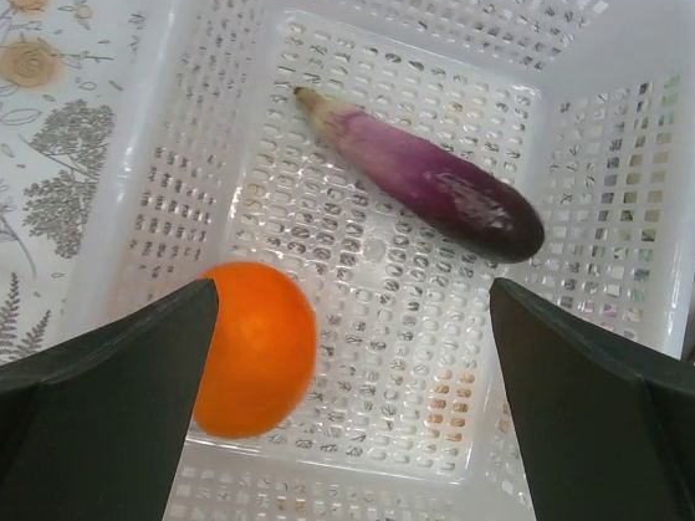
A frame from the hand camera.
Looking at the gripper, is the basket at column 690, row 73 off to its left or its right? Right.
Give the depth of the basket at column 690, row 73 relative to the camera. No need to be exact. 246 mm.
